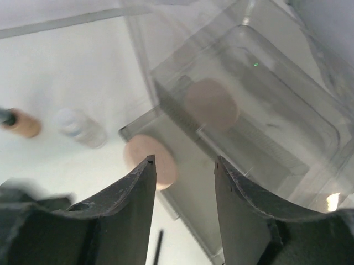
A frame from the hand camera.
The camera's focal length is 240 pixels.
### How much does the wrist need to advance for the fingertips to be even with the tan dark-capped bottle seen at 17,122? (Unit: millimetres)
157

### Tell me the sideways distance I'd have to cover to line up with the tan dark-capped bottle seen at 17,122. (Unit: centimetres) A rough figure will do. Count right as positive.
-26

